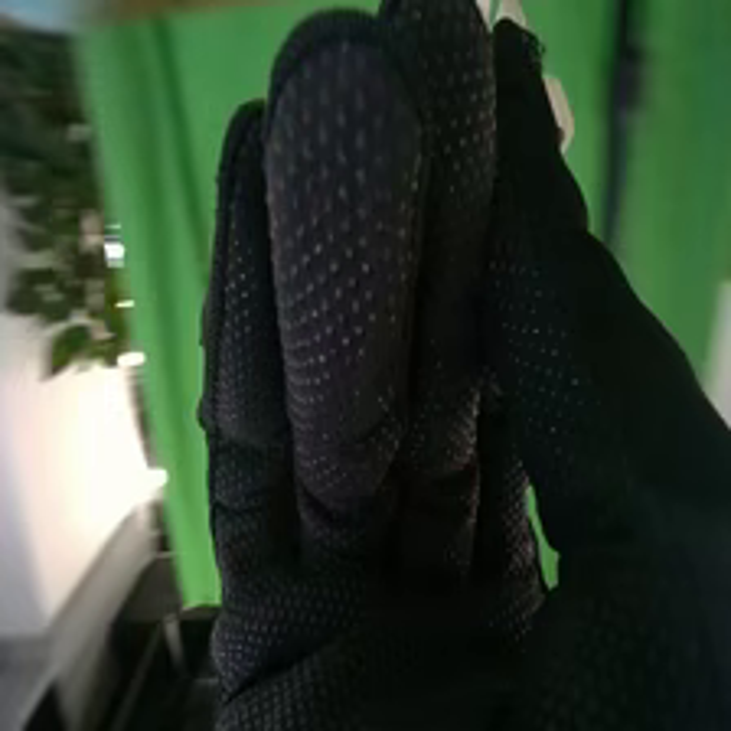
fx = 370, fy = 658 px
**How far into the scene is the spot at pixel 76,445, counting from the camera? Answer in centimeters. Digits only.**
271

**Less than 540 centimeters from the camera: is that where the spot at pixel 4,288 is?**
yes

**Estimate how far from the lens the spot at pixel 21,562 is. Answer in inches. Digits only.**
95

